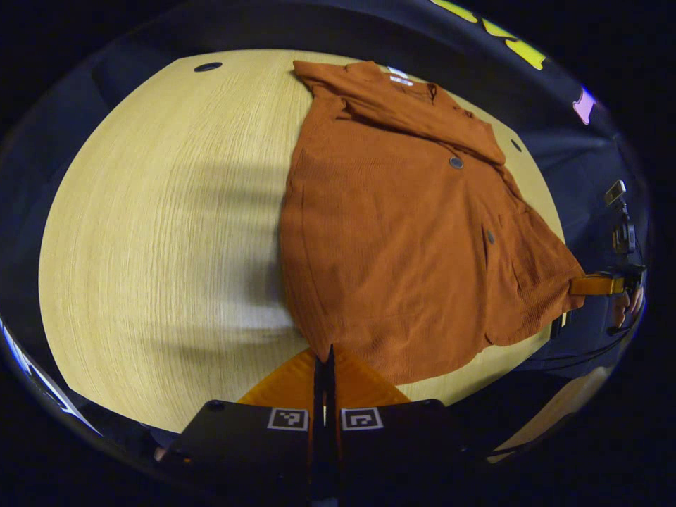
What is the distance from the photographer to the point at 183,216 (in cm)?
15.5

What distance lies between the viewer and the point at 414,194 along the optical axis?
231 millimetres

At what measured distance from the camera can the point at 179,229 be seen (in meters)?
0.153

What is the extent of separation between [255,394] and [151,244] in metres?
0.160

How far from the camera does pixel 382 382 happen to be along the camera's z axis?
92 millimetres

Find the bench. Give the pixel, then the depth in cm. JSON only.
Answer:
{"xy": [160, 232], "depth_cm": 14.6}

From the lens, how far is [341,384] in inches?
3.60

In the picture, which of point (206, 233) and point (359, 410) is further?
point (206, 233)

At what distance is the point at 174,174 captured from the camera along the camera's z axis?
0.157 meters

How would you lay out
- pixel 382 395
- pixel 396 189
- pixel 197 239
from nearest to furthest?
pixel 382 395 → pixel 197 239 → pixel 396 189

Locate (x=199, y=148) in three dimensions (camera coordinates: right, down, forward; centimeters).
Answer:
(-13.3, -11.8, 16.8)

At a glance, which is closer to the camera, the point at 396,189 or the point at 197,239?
the point at 197,239

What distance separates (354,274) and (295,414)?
0.136 meters

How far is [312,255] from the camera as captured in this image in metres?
0.183

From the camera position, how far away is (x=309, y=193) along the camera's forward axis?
0.644 feet

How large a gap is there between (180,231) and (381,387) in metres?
0.189

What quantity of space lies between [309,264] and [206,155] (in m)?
0.155

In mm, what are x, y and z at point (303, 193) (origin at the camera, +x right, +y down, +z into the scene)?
(-31, -62, 195)
